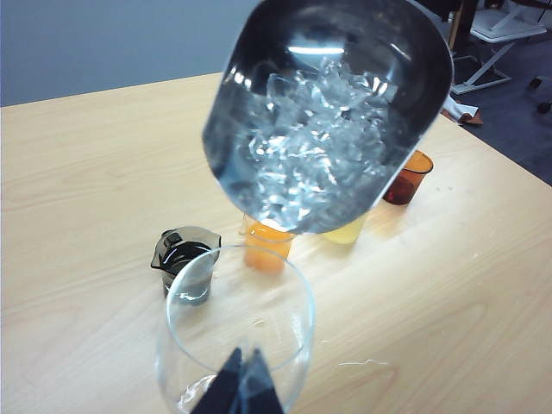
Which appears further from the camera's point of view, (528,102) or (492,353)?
(528,102)

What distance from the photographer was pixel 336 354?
1.234 feet

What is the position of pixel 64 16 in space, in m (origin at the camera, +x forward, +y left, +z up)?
(0.576, 0.322, 0.281)

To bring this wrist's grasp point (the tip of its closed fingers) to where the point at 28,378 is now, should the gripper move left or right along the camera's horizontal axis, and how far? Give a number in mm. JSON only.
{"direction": "left", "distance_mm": 198}

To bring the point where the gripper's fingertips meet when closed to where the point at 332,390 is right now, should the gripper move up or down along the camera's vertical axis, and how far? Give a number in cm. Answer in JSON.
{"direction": "down", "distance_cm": 12.5}

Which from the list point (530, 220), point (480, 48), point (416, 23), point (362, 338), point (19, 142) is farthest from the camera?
point (480, 48)

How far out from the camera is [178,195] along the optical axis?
0.49 metres

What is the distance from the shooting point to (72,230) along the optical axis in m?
0.43

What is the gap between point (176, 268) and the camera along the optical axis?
1.168ft

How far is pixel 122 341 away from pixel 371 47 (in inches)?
12.40

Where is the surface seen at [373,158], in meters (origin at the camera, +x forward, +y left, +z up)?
(0.213, -0.049, 0.027)

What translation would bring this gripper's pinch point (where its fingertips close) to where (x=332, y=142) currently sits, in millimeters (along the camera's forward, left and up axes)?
(123, -37, 74)

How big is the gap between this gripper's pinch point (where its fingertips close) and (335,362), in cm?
30.1

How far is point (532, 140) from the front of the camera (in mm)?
2419

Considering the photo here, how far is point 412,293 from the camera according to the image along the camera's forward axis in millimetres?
444

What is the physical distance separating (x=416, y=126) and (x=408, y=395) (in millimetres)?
261

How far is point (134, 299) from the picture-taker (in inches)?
15.09

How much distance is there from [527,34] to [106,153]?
10.137ft

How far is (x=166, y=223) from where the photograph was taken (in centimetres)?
45.8

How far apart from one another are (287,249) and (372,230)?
141mm

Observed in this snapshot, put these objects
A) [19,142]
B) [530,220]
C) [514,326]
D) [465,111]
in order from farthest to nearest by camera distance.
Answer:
[465,111] → [530,220] → [19,142] → [514,326]

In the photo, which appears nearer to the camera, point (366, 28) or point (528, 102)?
point (366, 28)

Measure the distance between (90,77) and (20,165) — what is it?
0.758ft

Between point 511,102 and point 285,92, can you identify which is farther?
point 511,102

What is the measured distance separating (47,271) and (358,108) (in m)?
0.34

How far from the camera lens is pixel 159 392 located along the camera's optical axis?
12.88 inches

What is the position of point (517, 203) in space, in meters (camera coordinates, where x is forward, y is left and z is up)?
(0.599, -0.357, 0.008)
